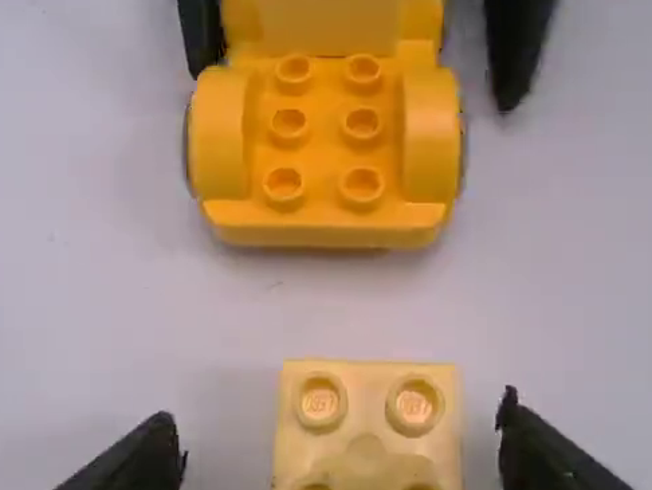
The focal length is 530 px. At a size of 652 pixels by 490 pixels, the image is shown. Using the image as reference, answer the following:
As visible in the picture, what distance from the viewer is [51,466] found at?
0.106m

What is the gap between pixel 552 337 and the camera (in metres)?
0.114

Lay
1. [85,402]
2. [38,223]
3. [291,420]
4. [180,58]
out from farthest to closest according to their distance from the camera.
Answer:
[180,58] → [38,223] → [85,402] → [291,420]

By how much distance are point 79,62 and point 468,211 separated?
122 millimetres

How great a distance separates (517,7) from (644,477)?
0.370 ft

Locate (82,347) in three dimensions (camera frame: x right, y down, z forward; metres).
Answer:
(-0.054, 0.023, 0.117)

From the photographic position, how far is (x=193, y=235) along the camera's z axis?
12.9 cm

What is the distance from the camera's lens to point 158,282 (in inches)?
4.87

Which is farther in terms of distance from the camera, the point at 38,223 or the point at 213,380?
the point at 38,223

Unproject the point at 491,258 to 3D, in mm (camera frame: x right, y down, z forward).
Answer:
(39, 3, 123)

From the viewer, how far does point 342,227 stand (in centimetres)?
10.5

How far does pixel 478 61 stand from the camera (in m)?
0.153

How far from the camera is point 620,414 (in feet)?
0.347

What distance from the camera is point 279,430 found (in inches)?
3.41

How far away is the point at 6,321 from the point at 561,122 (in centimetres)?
14.8

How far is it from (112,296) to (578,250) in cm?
11.1

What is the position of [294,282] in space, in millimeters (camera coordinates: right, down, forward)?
(-7, 9, 122)

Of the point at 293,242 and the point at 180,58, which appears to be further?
the point at 180,58

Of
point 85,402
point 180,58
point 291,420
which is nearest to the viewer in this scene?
point 291,420

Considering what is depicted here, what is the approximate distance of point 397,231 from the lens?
0.106 m

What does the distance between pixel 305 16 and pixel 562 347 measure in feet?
0.303

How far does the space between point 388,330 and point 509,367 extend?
0.088 ft

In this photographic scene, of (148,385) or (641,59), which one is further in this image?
(641,59)
